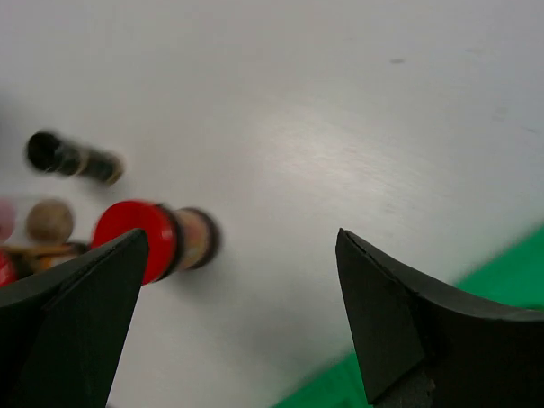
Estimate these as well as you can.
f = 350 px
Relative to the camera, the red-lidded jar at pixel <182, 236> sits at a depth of 302 mm.
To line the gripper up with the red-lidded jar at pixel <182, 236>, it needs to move 57 mm left.
